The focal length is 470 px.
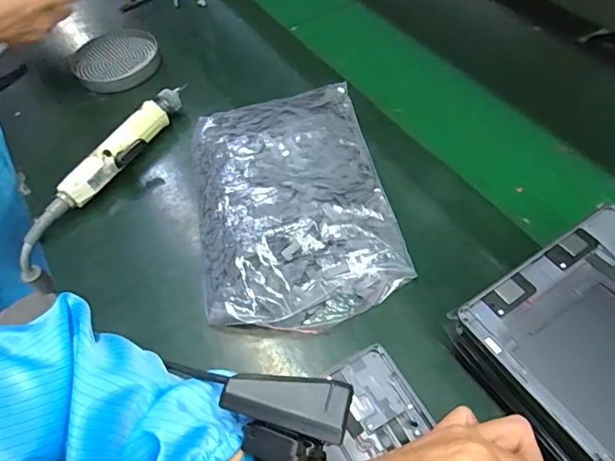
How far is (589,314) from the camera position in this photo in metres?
0.33

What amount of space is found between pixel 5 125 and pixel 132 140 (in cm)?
23.4

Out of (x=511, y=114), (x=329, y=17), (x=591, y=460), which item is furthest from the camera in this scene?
(x=329, y=17)

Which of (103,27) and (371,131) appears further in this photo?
(103,27)

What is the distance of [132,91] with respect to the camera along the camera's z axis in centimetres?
62.8

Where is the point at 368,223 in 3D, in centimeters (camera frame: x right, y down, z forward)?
(5.7, -0.7, 44.0)

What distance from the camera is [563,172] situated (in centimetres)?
50.5

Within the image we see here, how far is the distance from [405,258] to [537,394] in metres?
0.15

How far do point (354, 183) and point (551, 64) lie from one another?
0.42 metres

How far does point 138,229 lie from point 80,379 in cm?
24.2

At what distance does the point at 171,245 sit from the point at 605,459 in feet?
1.26

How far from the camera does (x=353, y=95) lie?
0.56 metres

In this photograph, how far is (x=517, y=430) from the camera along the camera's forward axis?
278 mm

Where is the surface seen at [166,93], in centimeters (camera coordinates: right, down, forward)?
(-16.8, -16.3, 56.2)

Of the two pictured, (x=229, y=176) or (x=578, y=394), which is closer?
(x=578, y=394)

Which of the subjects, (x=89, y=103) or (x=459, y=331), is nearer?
(x=459, y=331)

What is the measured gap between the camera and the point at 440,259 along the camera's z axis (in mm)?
431

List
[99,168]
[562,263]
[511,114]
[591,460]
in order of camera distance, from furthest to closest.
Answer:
1. [511,114]
2. [99,168]
3. [562,263]
4. [591,460]

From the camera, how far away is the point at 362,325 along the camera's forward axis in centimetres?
40.1

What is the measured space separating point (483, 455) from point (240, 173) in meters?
0.33

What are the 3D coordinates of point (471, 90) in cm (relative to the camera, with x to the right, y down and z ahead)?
(20.2, -17.2, 57.9)

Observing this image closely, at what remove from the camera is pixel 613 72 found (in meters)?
0.63

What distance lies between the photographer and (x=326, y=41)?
665mm
